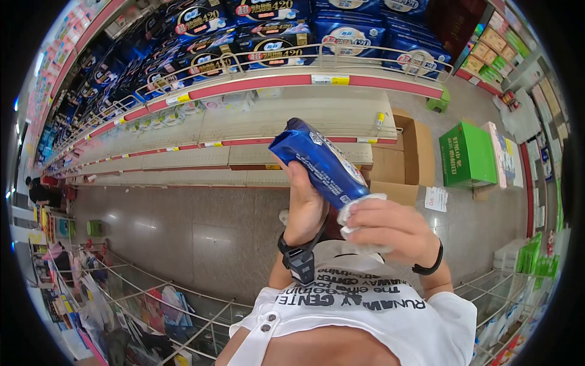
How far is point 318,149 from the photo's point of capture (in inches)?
7.20

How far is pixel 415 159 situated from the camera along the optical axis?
46.11 inches

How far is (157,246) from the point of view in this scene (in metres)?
1.41

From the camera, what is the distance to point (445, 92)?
117.0 centimetres

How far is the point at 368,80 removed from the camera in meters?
0.33

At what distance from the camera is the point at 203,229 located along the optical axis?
1.44m

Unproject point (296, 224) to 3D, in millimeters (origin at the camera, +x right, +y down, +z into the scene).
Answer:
(7, 57, 236)

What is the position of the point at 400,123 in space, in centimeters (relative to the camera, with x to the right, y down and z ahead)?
(94.2, -48.7, 135.1)

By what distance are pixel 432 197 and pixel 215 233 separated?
6.282 ft

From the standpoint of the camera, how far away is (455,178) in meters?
1.17

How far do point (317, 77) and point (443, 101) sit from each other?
1.81 m

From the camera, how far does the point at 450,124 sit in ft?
4.59

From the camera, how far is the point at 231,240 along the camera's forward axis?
140.6 centimetres

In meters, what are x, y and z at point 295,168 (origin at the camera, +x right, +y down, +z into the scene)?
(0.005, -0.012, 0.195)

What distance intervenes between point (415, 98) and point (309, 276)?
2004 millimetres

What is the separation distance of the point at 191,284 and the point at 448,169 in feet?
8.48

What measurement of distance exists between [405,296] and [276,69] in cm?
47.7
